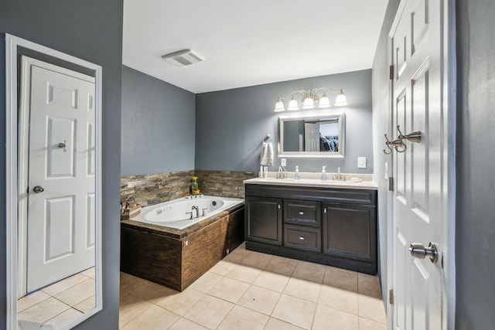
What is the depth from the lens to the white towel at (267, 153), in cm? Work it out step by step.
Edge pixels: (267, 141), (266, 166)
Actual size parallel to the image plane: about 36.6 cm
Apparent size = sqrt((267 - 266)^2 + (166 - 141)^2) = 25 px
Focal length: about 220 px
Distance = focal length * actual size / apparent size = 220 * 36.6 / 25 = 322.1 cm
